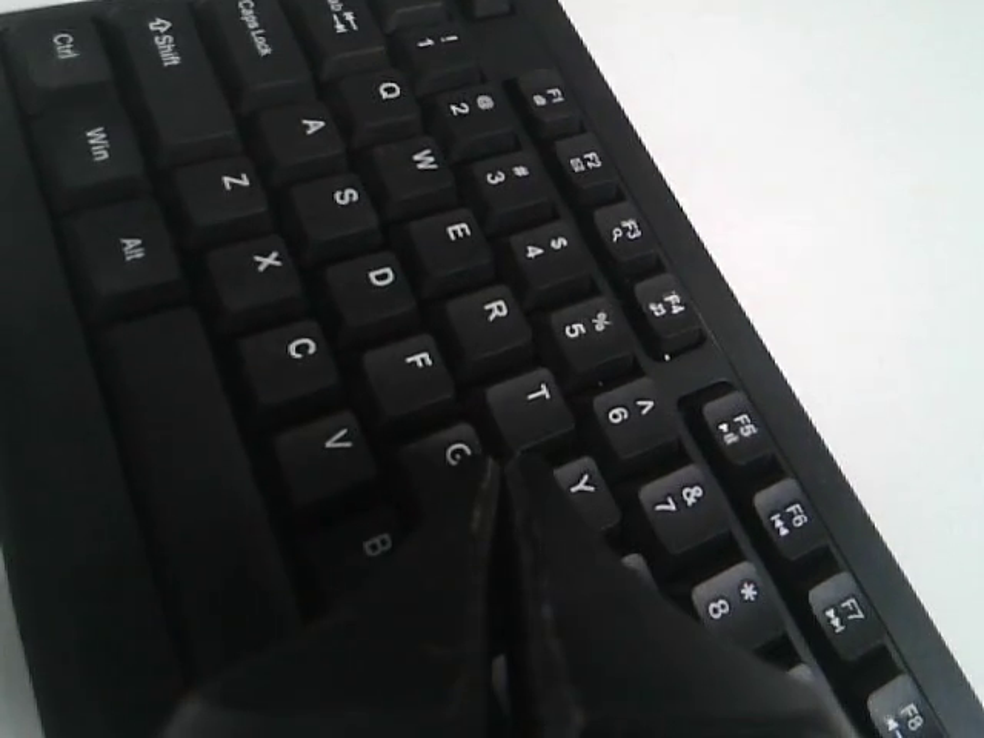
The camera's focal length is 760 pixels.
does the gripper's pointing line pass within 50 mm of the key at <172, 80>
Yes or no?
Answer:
no
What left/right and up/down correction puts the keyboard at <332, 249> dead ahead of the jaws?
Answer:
left: 32 mm, up: 38 mm
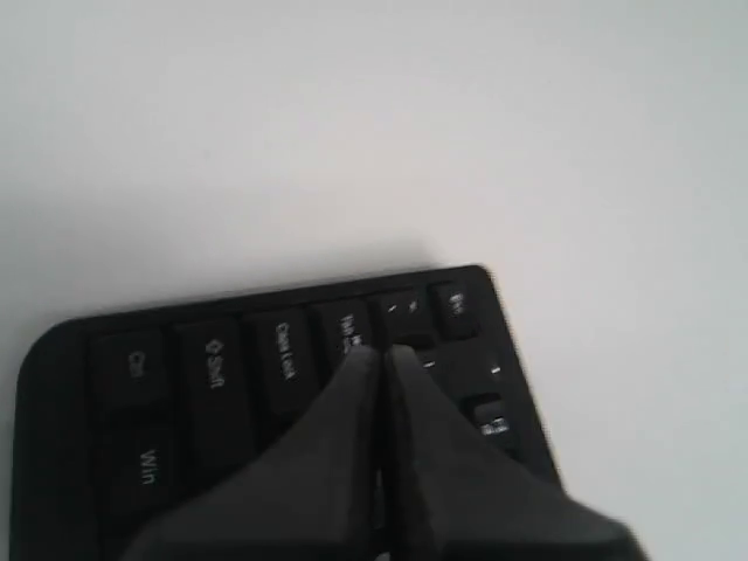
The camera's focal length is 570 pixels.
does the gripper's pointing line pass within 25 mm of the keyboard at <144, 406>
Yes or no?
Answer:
no
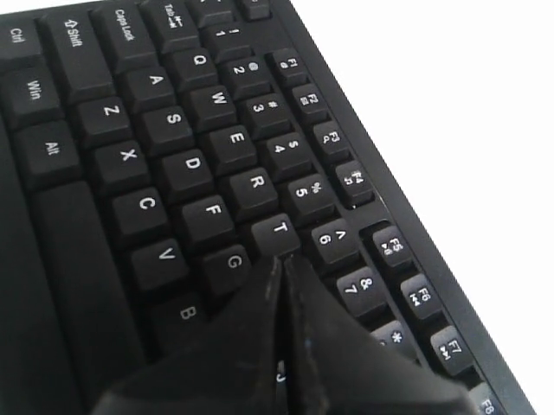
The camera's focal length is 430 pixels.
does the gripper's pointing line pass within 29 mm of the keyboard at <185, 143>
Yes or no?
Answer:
no
